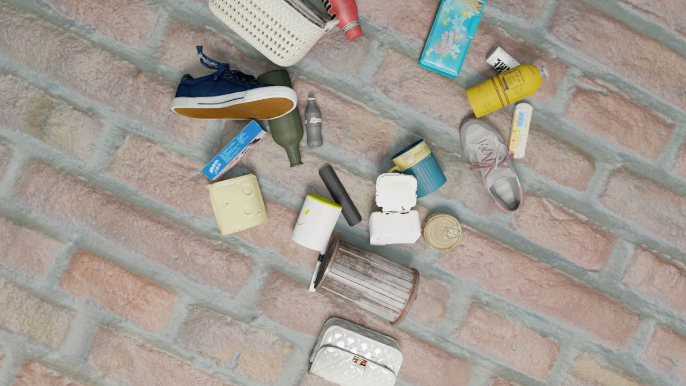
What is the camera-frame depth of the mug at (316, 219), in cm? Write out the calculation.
Edge pixels: (325, 198), (306, 247)
Physical size parallel to the image plane ≈ 11.5 cm
Size in pixels = √((325 - 306)² + (247 - 198)²) = 53 px
Focal length ≈ 490 px
Depth = focal length · physical size / size in pixels = 490 · 11.5 / 53 = 106.3 cm
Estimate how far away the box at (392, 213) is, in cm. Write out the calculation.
Edge pixels: (395, 172), (395, 243)
Physical size parallel to the image plane ≈ 15.3 cm
Size in pixels = 243 - 172 = 71 px
Depth = focal length · physical size / size in pixels = 490 · 15.3 / 71 = 105.6 cm
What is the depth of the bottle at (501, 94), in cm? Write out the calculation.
Edge pixels: (470, 105), (547, 71)
Physical size parallel to the image plane ≈ 18.0 cm
Size in pixels = √((547 - 470)² + (105 - 71)²) = 84 px
Depth = focal length · physical size / size in pixels = 490 · 18.0 / 84 = 105.0 cm
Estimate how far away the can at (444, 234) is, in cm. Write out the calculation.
Edge pixels: (421, 231), (461, 231)
Physical size parallel to the image plane ≈ 9.2 cm
Size in pixels = 461 - 421 = 40 px
Depth = focal length · physical size / size in pixels = 490 · 9.2 / 40 = 112.7 cm
